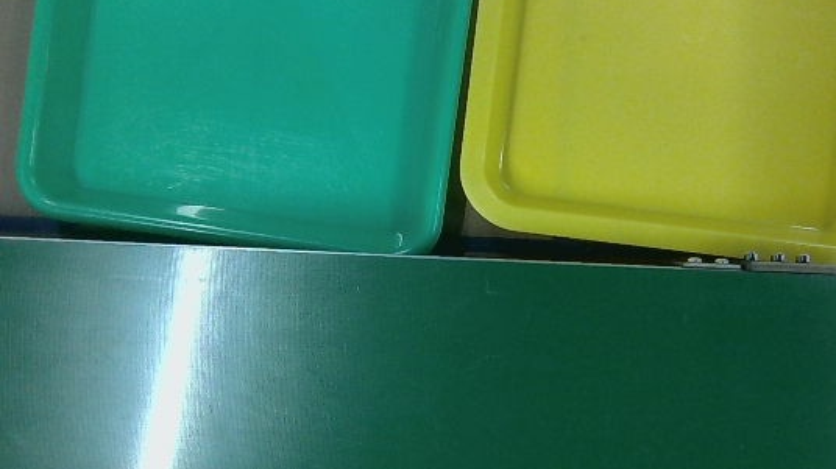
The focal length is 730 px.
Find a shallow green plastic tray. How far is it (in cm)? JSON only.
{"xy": [244, 74], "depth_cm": 44.4}
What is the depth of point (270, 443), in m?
0.388
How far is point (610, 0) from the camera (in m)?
0.444
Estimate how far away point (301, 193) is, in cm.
44.8
